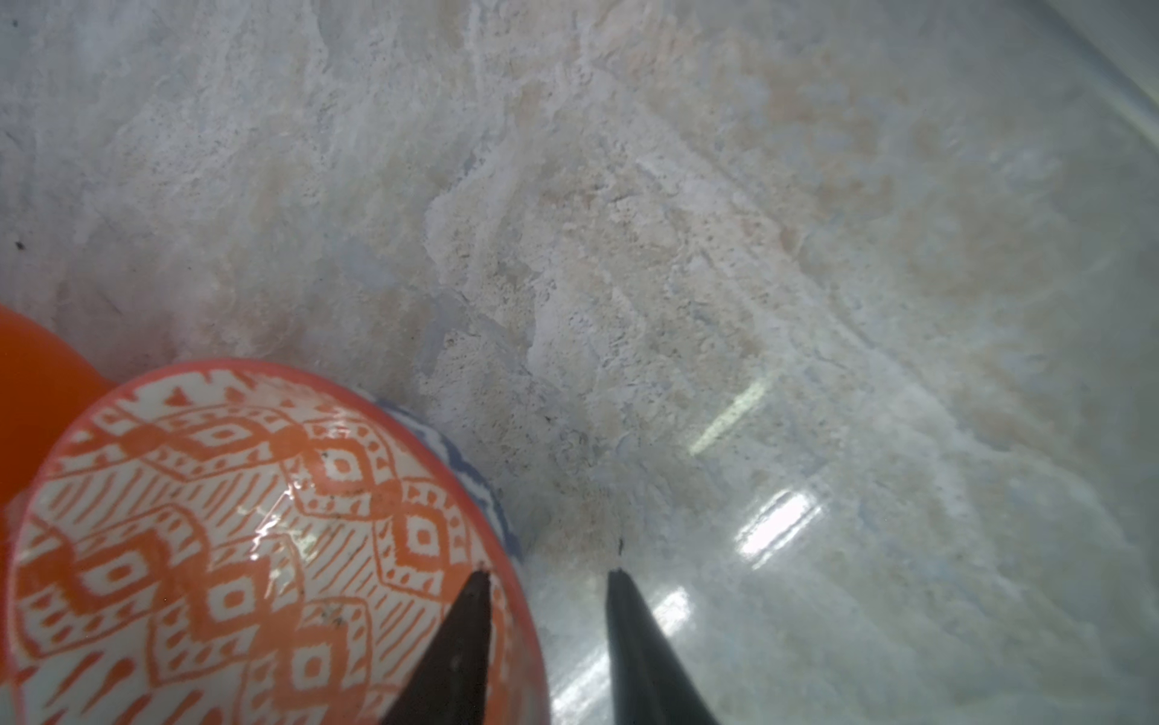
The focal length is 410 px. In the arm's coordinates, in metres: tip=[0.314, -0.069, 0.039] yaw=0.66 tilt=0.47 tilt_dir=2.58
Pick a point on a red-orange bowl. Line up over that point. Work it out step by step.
Red-orange bowl: pixel (219, 521)
Where the gripper would land: (572, 539)
Offset right in the image ≈ -0.094 m
Offset up in the image ≈ 0.009 m
Image right, in the arm's axes = (cos(yaw), sin(yaw)) = (cos(0.66), sin(0.66)) = (0.790, 0.613)
Image up, in the arm's axes = (-sin(yaw), cos(yaw)) = (-0.613, 0.790)
Move = offset right * image right + offset up * image up = -0.094 * (0.790, 0.613) + 0.009 * (-0.613, 0.790) = (-0.080, -0.051) m
New position = tip + move = (0.314, -0.069) + (-0.080, -0.051) = (0.234, -0.120) m
Distance to move = sqrt((-0.080)^2 + (-0.051)^2) = 0.095 m
Lined up before the move (within 0.02 m)? 0.095 >= 0.02, so no
